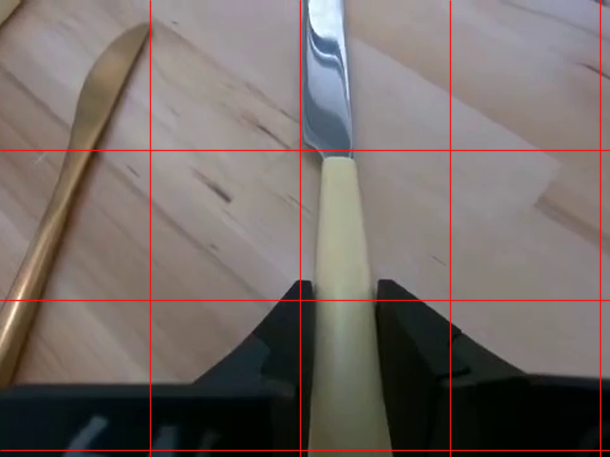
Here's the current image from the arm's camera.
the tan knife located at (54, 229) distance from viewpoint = 12 centimeters
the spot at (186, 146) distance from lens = 13 centimeters
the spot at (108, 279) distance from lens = 11 centimeters
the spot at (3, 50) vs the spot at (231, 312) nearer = the spot at (231, 312)
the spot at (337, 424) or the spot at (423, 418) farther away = the spot at (337, 424)
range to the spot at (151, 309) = 11 centimeters
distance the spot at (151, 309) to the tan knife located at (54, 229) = 4 centimeters
